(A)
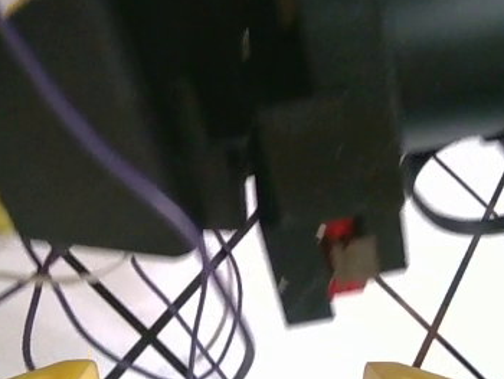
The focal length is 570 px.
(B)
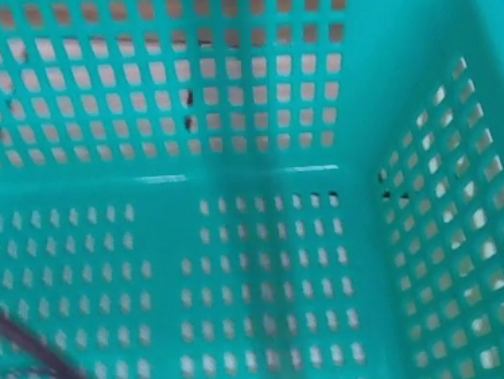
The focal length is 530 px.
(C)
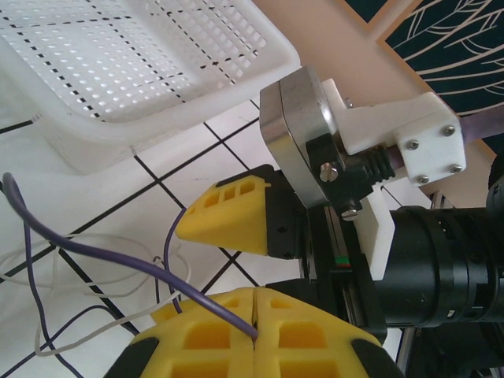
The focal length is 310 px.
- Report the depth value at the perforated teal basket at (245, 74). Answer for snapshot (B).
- ~23.2 centimetres
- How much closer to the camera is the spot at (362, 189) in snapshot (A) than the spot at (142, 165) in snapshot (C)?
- 20.9 centimetres
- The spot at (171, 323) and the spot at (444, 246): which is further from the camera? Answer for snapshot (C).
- the spot at (444, 246)
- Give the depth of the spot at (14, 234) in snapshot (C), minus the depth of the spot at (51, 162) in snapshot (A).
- 10.9 centimetres
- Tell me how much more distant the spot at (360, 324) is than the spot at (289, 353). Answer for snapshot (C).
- ~5.6 centimetres
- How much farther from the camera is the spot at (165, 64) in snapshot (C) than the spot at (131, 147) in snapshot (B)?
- 11.7 centimetres
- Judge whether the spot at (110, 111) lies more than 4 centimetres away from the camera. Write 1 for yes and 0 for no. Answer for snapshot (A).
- 1
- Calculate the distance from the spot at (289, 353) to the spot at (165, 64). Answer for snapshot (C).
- ~37.8 centimetres
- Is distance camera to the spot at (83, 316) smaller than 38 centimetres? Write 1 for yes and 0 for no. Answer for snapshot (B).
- 1
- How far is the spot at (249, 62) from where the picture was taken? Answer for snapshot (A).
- ~9.2 centimetres
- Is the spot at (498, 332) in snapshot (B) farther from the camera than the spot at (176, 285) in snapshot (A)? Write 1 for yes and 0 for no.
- 0
